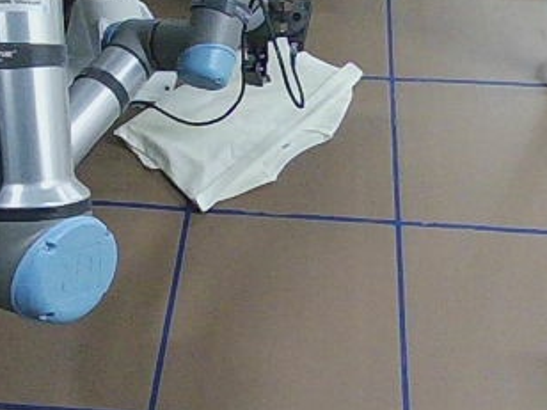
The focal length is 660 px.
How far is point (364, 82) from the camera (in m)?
1.450
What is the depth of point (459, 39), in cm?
154.4
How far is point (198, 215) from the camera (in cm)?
123.6
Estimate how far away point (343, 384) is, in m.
1.054
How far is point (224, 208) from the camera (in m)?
1.251
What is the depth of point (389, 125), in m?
1.379
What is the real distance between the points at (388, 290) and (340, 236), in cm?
13.7
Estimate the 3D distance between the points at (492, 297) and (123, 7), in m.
0.899
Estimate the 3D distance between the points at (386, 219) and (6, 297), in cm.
75.2
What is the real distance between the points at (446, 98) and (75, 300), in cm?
100.9
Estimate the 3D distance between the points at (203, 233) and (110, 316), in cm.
22.8
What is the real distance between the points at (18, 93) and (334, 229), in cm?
70.5
